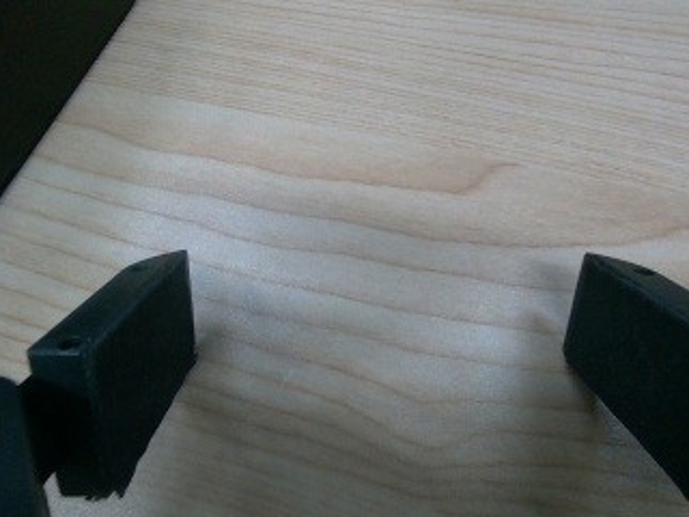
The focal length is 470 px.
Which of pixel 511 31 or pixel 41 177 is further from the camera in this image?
pixel 511 31

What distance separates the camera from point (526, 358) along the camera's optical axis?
100mm

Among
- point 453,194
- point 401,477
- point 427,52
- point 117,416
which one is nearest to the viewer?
point 117,416

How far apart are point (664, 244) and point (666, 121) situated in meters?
0.041

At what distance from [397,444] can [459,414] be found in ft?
0.046

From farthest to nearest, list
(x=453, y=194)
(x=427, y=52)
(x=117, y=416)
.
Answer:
(x=427, y=52), (x=453, y=194), (x=117, y=416)

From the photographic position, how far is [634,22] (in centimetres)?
15.0

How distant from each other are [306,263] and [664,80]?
0.119 meters

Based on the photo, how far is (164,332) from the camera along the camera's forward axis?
77mm

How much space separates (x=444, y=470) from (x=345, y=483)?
19mm

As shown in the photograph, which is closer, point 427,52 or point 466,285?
point 466,285

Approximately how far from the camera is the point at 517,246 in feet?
0.369

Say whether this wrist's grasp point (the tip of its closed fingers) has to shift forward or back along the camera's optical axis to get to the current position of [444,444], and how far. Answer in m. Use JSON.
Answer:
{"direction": "back", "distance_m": 0.020}

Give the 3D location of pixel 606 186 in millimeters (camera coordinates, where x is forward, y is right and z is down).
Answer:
(121, 67, -18)

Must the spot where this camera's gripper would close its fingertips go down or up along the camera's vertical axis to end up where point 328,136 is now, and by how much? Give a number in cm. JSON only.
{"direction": "up", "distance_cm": 4.2}

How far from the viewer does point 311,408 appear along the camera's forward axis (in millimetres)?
95

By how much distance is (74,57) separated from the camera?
0.435 feet

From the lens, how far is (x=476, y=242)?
0.113 m

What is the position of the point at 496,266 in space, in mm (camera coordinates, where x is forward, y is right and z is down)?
(110, 35, 2)

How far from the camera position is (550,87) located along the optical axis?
137 mm

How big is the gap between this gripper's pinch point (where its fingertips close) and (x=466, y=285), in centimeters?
2.2

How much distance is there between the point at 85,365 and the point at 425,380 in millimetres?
65

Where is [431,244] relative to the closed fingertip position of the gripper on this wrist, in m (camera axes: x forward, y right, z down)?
(0.000, 0.015, -0.012)

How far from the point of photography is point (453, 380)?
0.098 m

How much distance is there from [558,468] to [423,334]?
0.118 feet

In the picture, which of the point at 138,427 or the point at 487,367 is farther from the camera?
the point at 487,367

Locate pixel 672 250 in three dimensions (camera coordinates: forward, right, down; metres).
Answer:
(0.112, 0.078, -0.002)
